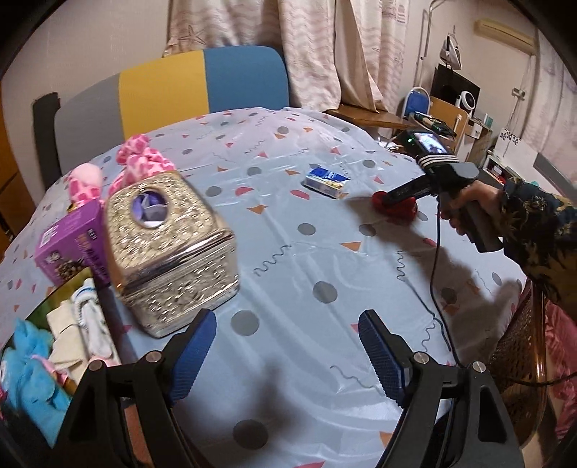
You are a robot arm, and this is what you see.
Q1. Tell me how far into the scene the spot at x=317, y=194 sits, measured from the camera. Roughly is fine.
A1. About 40 centimeters.

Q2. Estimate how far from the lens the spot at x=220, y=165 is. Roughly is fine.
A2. About 47 centimeters.

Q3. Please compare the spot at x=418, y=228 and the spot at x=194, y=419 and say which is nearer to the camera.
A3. The spot at x=194, y=419.

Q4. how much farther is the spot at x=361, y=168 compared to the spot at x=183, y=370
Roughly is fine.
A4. About 40 centimeters.

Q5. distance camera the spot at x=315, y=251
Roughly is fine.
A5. About 31 centimeters.

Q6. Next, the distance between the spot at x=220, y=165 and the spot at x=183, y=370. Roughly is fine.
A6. About 48 centimeters.

